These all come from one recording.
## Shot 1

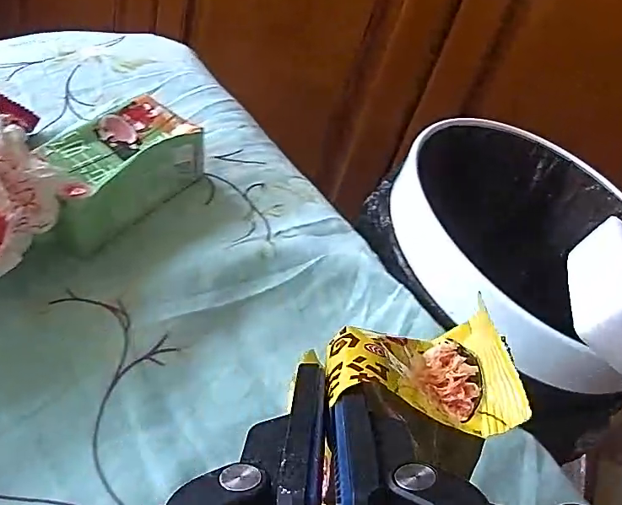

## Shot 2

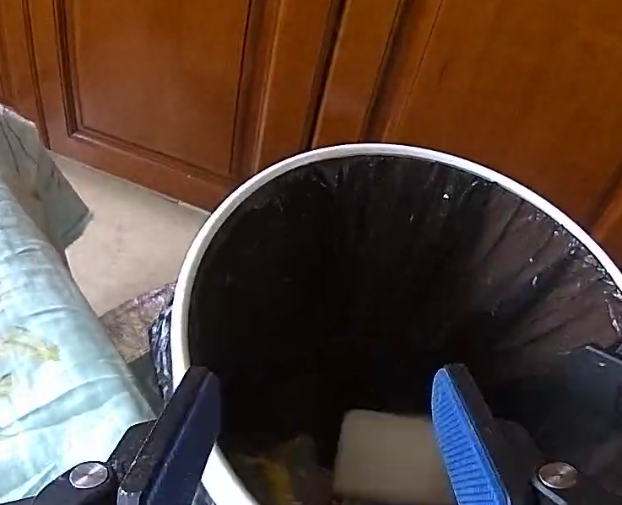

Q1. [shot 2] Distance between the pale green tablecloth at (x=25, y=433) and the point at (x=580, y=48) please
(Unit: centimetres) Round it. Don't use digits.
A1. fifty-three centimetres

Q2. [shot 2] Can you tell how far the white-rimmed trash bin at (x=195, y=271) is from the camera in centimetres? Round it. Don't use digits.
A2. seventeen centimetres

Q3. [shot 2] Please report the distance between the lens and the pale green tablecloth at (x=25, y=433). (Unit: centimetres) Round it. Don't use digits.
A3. fourteen centimetres

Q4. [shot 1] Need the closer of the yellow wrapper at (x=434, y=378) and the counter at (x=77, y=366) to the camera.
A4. the yellow wrapper

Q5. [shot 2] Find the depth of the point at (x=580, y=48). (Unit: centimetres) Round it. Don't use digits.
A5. forty-four centimetres

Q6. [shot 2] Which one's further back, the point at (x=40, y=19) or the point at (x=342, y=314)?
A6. the point at (x=40, y=19)

